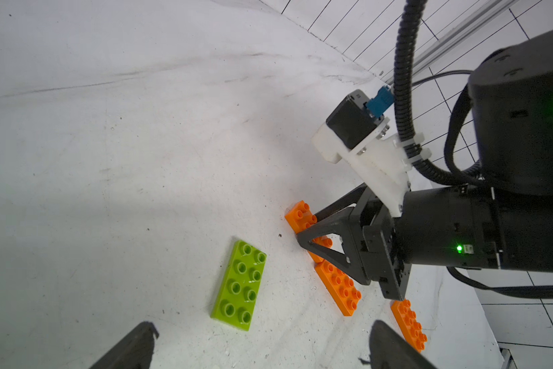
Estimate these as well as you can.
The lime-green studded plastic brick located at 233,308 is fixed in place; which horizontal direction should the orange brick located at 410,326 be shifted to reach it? left
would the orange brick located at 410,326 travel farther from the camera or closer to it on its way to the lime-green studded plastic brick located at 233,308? closer
